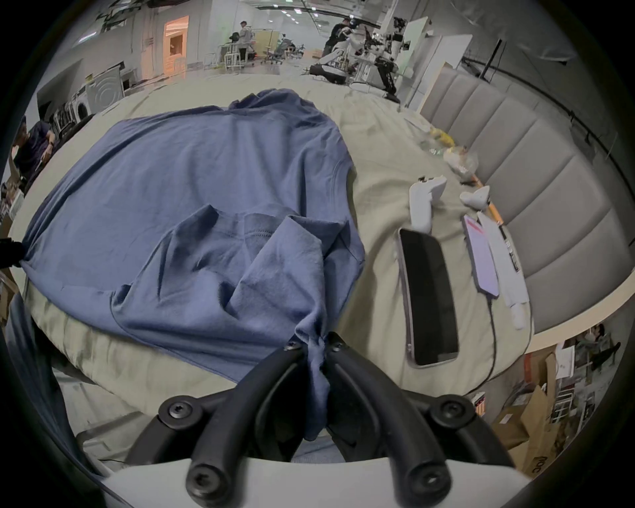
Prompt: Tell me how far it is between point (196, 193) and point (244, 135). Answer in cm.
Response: Roughly 15.3cm

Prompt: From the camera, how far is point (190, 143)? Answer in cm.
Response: Roughly 23.2cm

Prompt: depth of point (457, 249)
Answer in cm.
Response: Roughly 24.8cm

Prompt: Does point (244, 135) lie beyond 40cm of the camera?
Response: No

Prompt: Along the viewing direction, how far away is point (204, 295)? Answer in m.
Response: Roughly 0.125m

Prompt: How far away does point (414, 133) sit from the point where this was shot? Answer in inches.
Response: Roughly 18.4in

